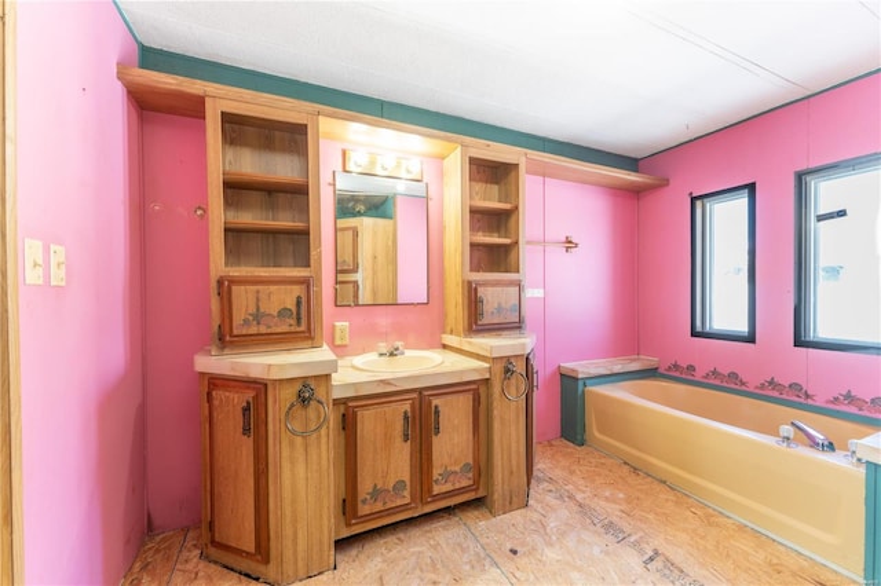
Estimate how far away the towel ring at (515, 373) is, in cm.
191.2
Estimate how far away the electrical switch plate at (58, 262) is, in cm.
103.3
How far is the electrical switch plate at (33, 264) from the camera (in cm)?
92.7
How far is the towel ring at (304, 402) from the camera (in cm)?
145.9
